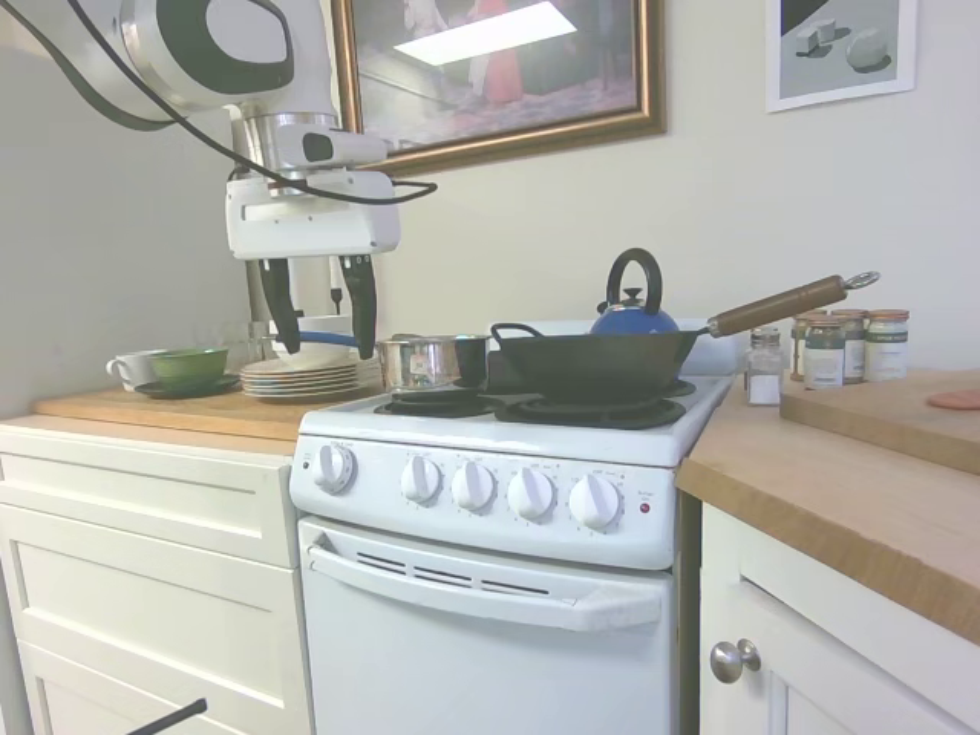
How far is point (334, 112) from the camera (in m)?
0.56
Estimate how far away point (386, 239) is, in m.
0.54
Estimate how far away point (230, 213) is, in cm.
61.1
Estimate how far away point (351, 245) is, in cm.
54.8
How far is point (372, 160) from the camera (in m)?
0.54
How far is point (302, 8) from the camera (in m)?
0.52
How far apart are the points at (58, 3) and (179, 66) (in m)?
0.11
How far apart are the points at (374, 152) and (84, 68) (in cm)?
23.1
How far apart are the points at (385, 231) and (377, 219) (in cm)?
1.3
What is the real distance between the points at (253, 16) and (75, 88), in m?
0.17
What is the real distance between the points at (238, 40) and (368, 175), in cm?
13.5
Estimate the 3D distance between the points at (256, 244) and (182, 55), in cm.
19.7
